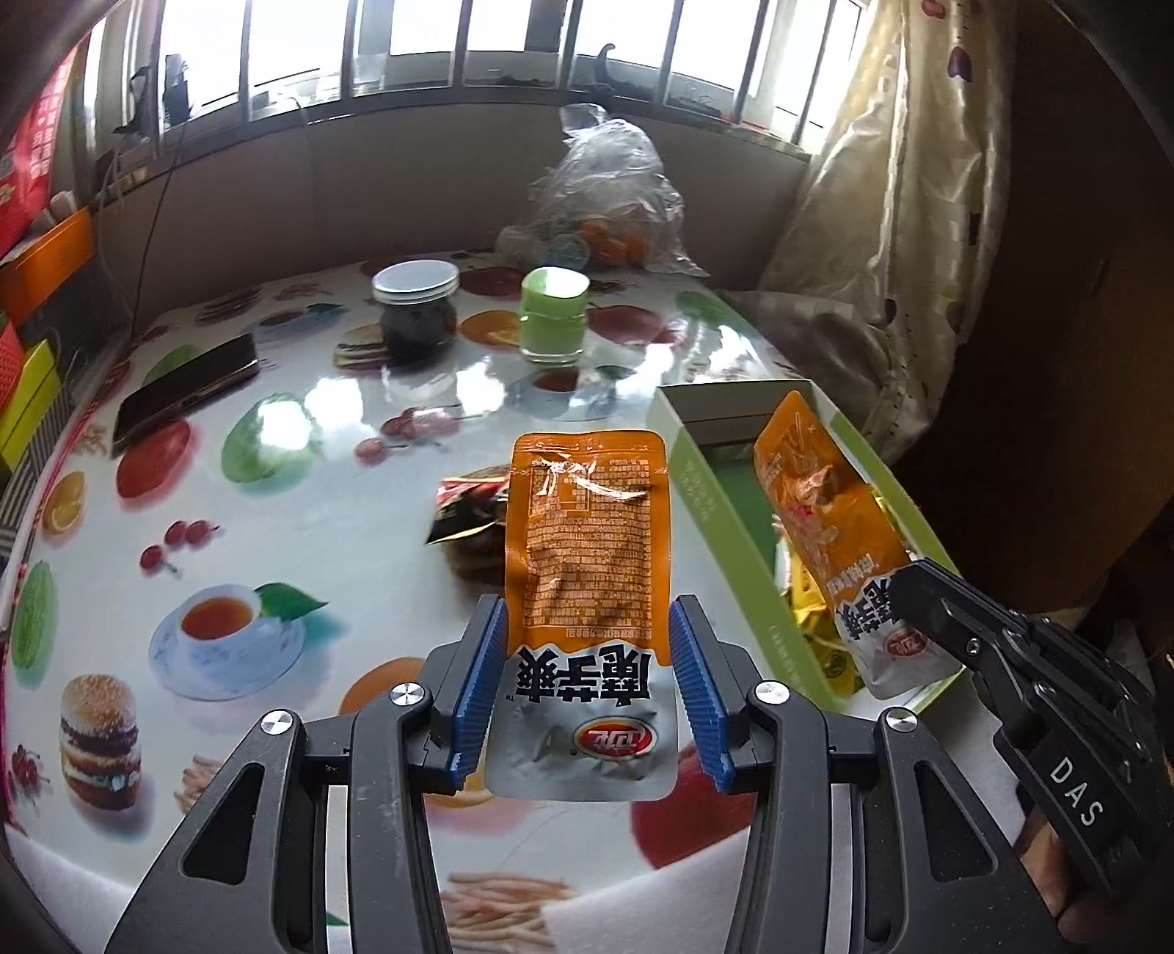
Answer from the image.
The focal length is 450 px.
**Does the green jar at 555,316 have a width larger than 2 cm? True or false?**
true

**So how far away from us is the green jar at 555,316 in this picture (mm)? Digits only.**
318

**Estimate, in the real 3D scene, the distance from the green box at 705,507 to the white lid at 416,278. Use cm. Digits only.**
27.4

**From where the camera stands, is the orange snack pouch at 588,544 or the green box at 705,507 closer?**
orange snack pouch

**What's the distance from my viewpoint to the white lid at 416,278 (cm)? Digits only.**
30.9

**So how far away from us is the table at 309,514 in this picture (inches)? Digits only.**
9.0

